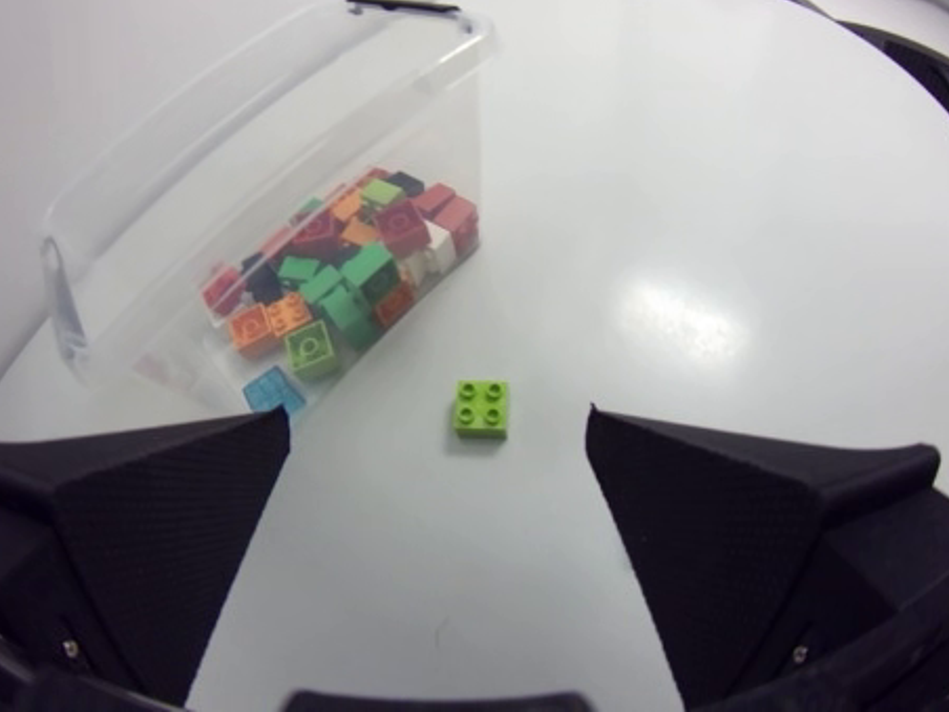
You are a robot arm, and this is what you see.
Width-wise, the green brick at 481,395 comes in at 0.031 meters.
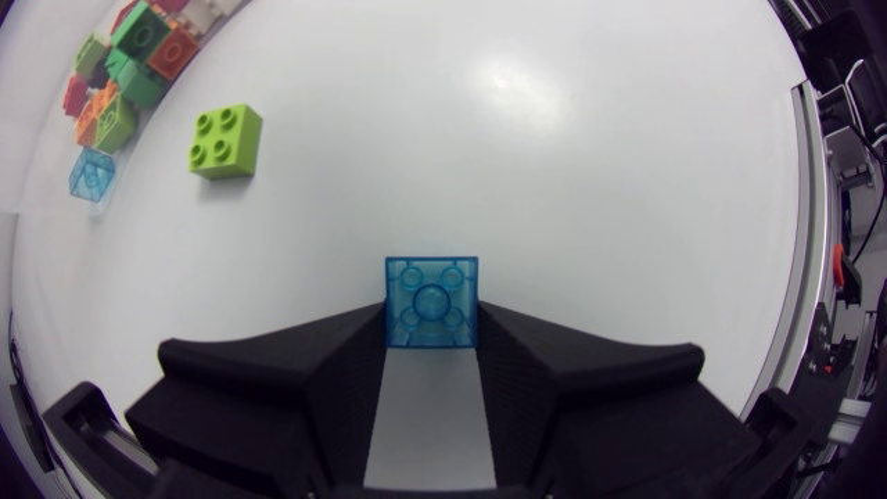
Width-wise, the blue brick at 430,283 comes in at 0.029 meters.
